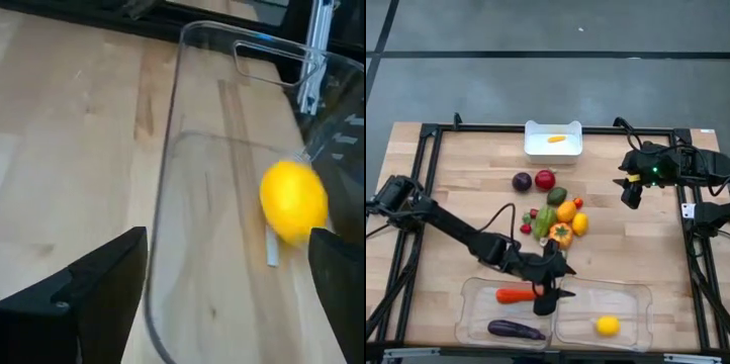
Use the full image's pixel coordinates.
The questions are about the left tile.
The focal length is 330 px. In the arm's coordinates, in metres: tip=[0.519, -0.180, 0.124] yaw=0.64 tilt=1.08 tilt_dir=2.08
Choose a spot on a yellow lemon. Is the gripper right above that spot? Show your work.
Yellow lemon: at (293, 198)
Going straight down, the gripper lands at: (168, 348)
Offset right in the picture ≈ 0.085 m
Offset up in the picture ≈ 0.102 m
Picture right, in the arm's axes = (cos(yaw), sin(yaw)) = (cos(0.64), sin(0.64)) = (0.802, 0.597)
Picture up, in the arm's axes = (-sin(yaw), cos(yaw)) = (-0.597, 0.802)
Move = offset right · picture right + offset up · picture up = 0.085 · (0.802, 0.597) + 0.102 · (-0.597, 0.802) = (0.007, 0.133) m
Goal = tip + move = (0.519, -0.180) + (0.007, 0.133) = (0.526, -0.047) m
Length of the move = √(0.007² + 0.133²) = 0.133 m
Lined up (within 0.02 m)? 0.133 ≥ 0.02, so no
